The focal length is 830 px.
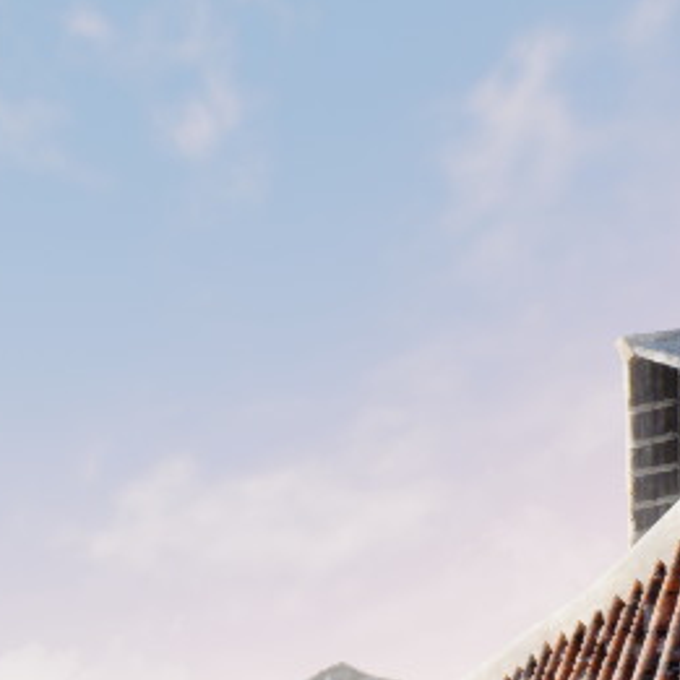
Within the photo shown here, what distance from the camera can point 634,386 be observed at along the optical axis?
10.8 metres

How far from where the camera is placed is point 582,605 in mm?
4145

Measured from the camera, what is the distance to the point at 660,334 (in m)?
11.0

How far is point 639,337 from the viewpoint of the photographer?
10872 millimetres

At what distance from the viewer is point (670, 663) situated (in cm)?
288

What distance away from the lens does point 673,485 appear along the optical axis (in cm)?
1108

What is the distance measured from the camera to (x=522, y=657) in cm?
467
